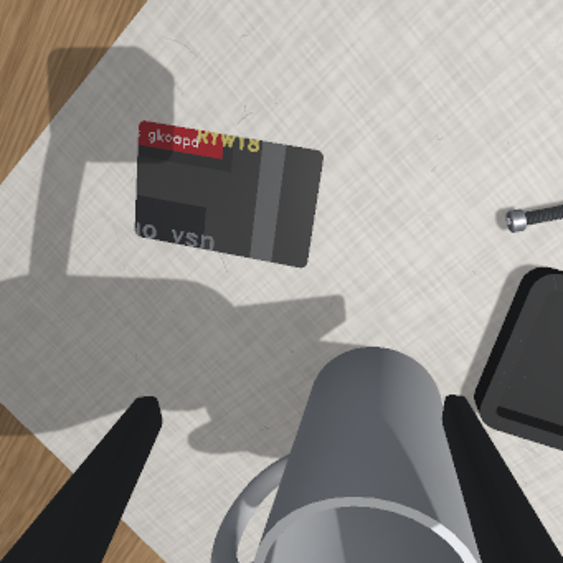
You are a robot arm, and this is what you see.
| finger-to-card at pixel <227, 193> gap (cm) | 10.9 |
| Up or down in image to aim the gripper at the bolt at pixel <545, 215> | up |
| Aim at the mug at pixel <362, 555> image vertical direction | down |
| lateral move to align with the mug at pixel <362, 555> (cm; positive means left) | -2.1 |
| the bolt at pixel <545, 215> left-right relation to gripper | right |
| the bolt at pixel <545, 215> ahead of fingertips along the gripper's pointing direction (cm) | 7.0 |
